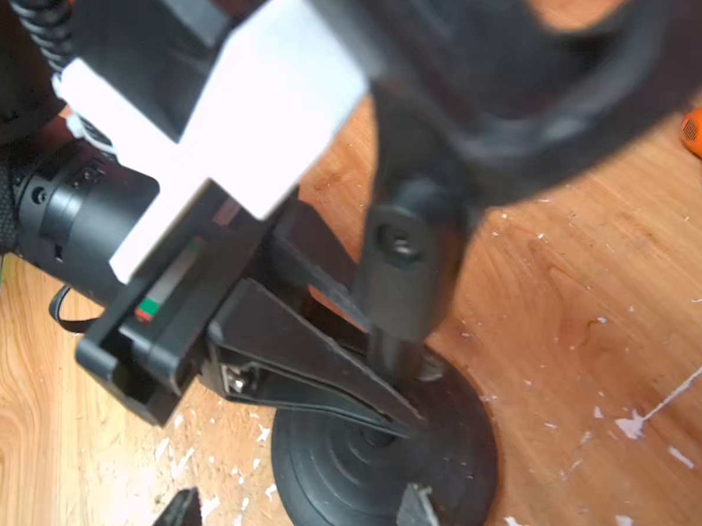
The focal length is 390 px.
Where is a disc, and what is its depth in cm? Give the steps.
Position in the image: (344, 470)
Edge pixels: (286, 509), (497, 453)
Span in pixels = sqrt((497 - 286)**2 + (509 - 453)**2) = 218 px
Physical span ~ 10.6 cm
Depth = focal length * physical span / span in pixels = 390 * 10.6 / 218 = 19.0 cm
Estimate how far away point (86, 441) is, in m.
0.24
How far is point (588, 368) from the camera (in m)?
0.22
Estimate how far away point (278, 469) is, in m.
0.20
